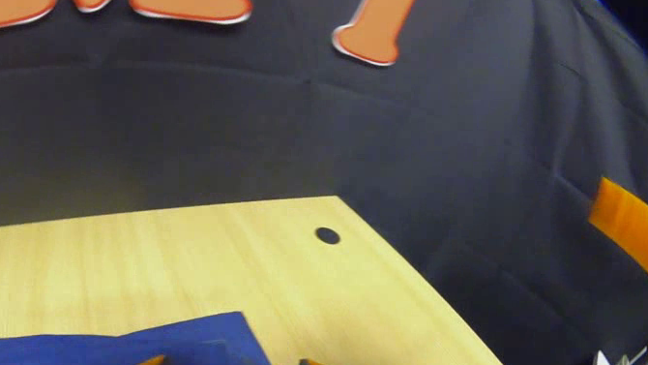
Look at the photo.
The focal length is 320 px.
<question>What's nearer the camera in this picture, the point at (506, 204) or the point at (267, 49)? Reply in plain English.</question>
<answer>The closer one is the point at (267, 49).</answer>
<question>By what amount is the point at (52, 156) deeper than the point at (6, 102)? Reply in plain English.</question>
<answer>0.088 meters farther.</answer>
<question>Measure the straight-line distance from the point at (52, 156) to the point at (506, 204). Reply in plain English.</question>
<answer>Estimated: 0.948 meters.</answer>
